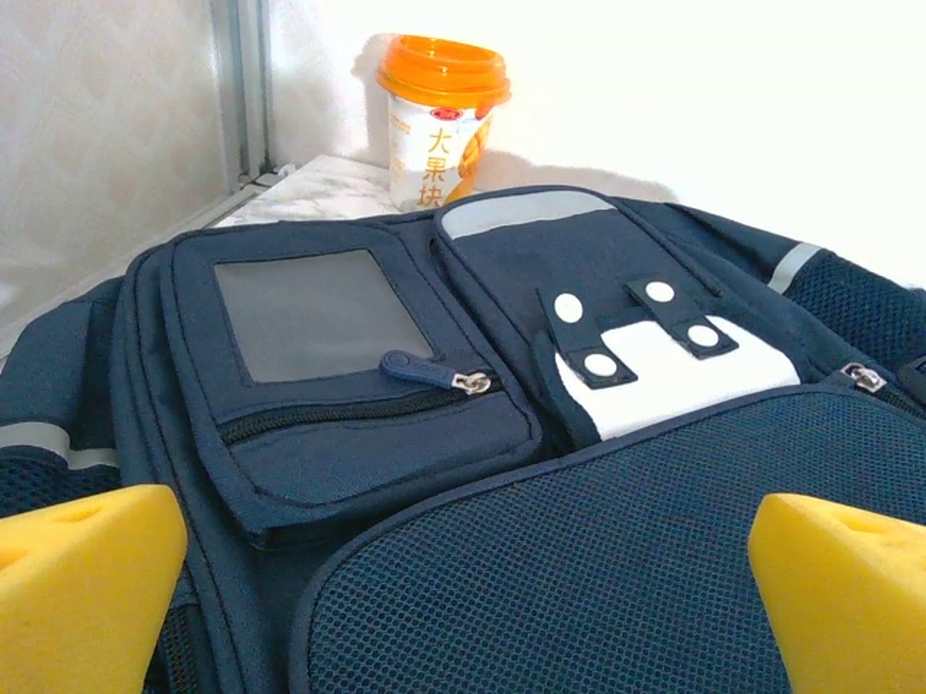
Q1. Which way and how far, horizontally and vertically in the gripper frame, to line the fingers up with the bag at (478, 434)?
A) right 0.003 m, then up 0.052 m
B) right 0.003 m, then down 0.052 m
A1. B

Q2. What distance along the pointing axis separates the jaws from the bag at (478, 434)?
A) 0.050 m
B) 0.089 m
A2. B

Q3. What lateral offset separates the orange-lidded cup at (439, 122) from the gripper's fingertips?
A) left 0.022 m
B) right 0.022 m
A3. A

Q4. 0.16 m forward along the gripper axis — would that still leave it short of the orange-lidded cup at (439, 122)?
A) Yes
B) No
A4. A

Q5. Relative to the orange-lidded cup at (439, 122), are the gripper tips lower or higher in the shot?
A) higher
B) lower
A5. B

